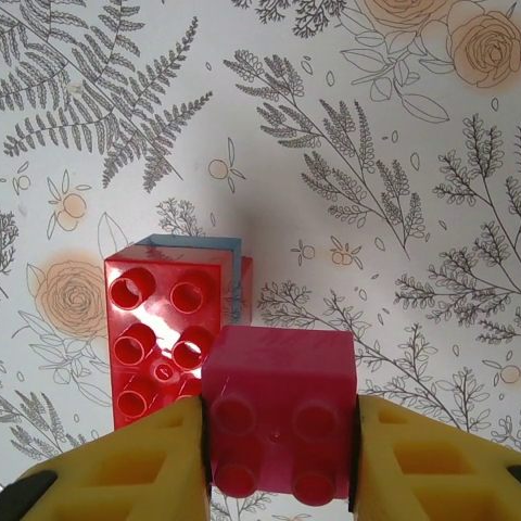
Query: What's the depth of the lego @ (277,385) in this frame in m?
Result: 0.083m
Query: For a 0.05m opening, is the lego @ (277,385) narrow enough? Yes or no?
Result: Yes
